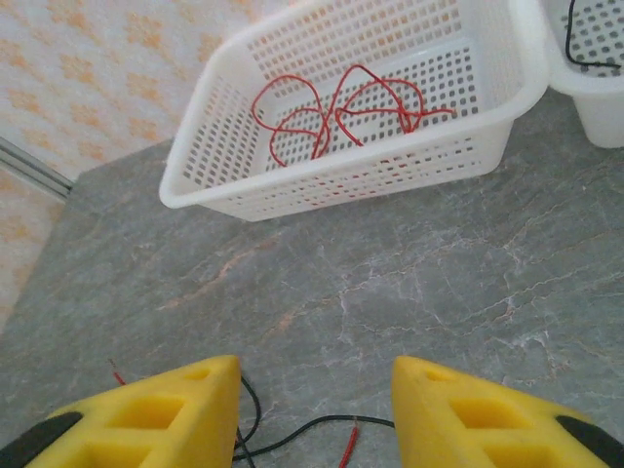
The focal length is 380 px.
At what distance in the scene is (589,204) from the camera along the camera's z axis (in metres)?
0.289

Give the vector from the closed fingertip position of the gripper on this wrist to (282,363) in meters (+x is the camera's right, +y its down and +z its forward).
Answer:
(-0.031, 0.085, 0.253)

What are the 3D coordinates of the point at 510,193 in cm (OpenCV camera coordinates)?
(16.6, -3.2, 32.3)

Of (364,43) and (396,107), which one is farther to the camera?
(364,43)

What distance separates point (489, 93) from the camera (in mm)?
361

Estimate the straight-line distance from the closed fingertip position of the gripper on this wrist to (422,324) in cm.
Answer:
23.1

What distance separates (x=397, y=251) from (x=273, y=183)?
5.03 inches

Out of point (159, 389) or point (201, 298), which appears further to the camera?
point (201, 298)

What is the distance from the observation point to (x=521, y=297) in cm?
28.0

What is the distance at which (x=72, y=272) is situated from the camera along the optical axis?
1.952ft

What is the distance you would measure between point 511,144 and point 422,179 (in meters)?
0.091

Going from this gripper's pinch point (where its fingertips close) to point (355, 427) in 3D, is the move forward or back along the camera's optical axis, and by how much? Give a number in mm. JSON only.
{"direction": "forward", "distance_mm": 197}

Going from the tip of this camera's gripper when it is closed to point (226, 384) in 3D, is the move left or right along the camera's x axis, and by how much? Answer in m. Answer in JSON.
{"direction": "left", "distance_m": 0.019}

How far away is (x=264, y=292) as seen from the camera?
39.6cm

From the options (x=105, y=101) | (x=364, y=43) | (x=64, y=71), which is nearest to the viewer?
(x=364, y=43)

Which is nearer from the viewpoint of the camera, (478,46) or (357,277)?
(357,277)

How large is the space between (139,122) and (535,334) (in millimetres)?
637

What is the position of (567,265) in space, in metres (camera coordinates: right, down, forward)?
(0.184, 0.025, 0.276)

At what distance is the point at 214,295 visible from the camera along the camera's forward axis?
1.399 feet

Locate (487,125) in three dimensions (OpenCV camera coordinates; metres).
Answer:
(0.107, -0.066, 0.236)

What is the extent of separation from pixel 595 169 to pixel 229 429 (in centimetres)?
33.7

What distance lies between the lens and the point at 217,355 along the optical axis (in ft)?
1.260

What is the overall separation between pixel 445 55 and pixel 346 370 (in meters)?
0.355

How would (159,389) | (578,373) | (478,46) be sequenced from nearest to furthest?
(159,389) < (578,373) < (478,46)

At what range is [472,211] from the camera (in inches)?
13.07

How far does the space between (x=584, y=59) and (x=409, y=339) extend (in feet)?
0.986

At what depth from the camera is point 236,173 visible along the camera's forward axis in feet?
1.508
